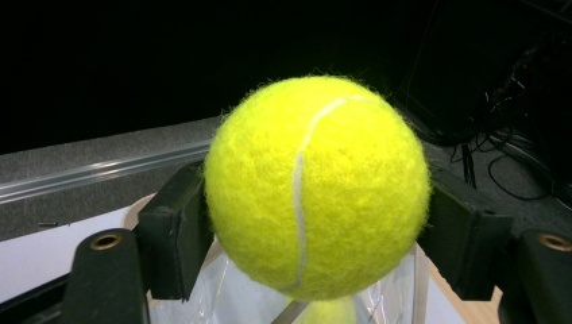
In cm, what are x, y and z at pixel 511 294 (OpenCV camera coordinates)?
(5.0, 2.9, 6.4)

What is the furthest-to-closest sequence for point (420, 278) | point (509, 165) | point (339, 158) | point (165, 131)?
point (509, 165) > point (165, 131) > point (420, 278) > point (339, 158)

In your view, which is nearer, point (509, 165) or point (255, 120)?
point (255, 120)

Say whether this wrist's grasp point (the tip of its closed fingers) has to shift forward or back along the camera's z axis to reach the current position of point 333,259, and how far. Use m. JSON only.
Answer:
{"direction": "back", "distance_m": 0.042}

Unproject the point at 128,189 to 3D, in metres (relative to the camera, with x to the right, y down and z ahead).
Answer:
(-0.588, 0.106, 1.096)

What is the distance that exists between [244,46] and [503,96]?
4.543ft

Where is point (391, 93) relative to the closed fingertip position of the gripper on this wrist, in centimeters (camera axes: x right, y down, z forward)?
(52.5, -34.6, 135.5)

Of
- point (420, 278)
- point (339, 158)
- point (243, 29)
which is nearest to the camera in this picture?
point (339, 158)

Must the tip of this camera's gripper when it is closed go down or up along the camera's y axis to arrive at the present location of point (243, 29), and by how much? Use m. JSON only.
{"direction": "up", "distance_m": 0.507}

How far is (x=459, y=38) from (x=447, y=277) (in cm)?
147.9

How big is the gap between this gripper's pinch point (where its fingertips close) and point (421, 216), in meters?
0.044

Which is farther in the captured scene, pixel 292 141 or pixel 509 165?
pixel 509 165

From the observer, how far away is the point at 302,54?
4.249 ft

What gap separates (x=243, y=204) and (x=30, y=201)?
1.293 meters

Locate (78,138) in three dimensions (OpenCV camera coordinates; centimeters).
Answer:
(-82.9, -9.3, 116.8)

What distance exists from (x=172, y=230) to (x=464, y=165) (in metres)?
1.651

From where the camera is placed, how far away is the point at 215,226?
8.3 cm

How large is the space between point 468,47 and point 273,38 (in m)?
0.839

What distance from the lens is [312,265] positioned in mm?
71

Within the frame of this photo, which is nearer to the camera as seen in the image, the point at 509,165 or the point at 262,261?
the point at 262,261

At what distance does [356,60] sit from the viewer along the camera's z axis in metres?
1.404

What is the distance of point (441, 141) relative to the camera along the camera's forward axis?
151.3cm

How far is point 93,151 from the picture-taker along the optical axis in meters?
1.169

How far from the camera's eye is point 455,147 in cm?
152.7

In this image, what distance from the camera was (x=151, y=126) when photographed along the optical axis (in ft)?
4.150

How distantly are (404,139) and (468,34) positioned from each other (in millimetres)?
1461

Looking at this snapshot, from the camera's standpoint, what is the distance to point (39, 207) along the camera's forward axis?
100.6 cm
